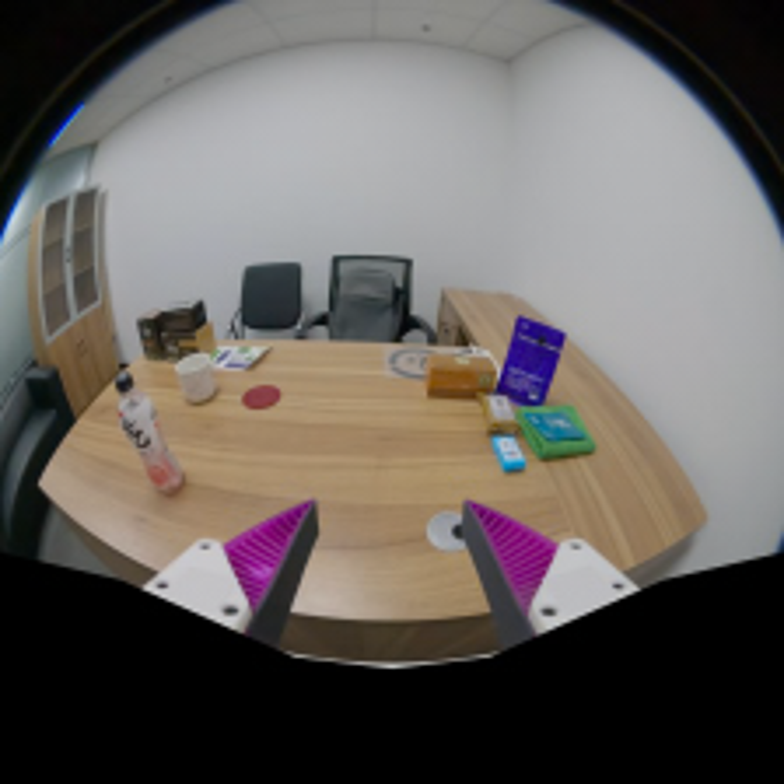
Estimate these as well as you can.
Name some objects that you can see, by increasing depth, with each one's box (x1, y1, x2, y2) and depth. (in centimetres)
- clear plastic bottle: [116, 371, 186, 494]; 31.4 cm
- small blue box: [490, 434, 525, 472]; 49.9 cm
- green packet: [514, 406, 595, 458]; 51.3 cm
- white mug: [175, 354, 217, 402]; 56.3 cm
- brown snack package: [476, 392, 522, 434]; 59.2 cm
- purple box: [497, 315, 567, 406]; 62.6 cm
- red round coaster: [242, 385, 280, 410]; 63.1 cm
- orange box: [427, 354, 497, 399]; 64.8 cm
- black office chair: [301, 256, 438, 343]; 140.0 cm
- black office chair: [228, 262, 304, 340]; 160.1 cm

